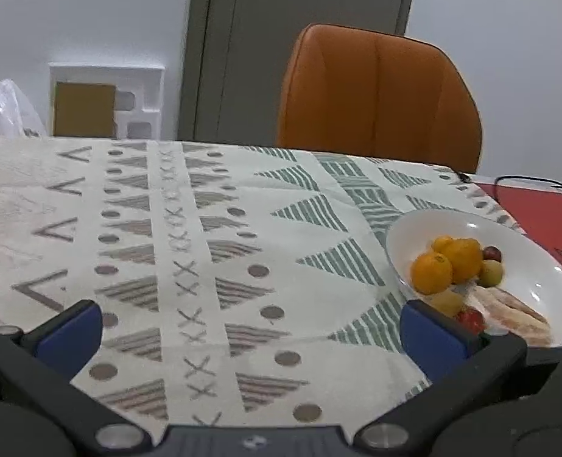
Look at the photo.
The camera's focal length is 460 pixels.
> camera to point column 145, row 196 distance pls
454 millimetres
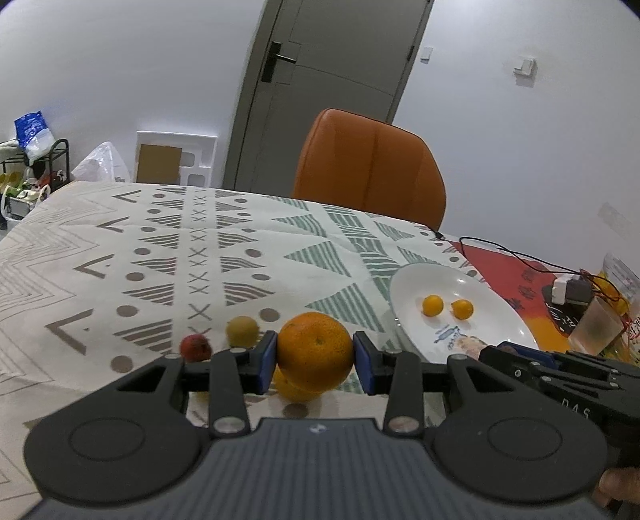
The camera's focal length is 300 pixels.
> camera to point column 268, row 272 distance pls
309 millimetres
